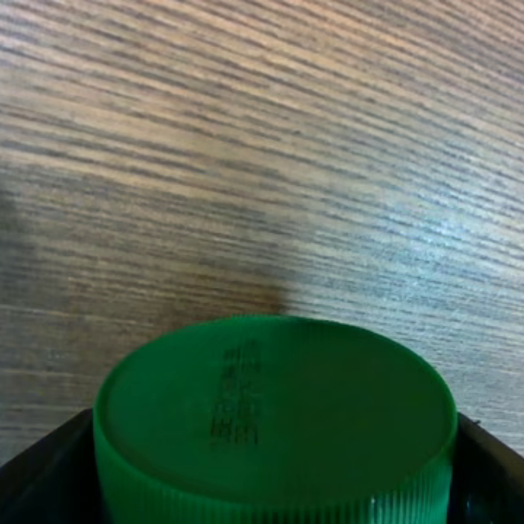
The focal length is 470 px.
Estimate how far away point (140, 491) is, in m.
0.064
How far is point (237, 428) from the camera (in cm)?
7.3
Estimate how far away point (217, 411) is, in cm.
7.7
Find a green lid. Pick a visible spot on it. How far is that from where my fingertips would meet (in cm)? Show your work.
Where the fingertips would meet: pixel (272, 434), depth ≈ 9.5 cm
Green lid: pixel (275, 417), depth ≈ 7.6 cm
Forward = object depth - fingertip depth = 7.6 - 9.5 = -1.9 cm
Right of the fingertips ≈ 0.1 cm
Down from the fingertips ≈ -1.0 cm
Total distance = √(forward² + right² + down²) = √((-1.9)² + 0.1² + (-1.0)²) = 2.1 cm
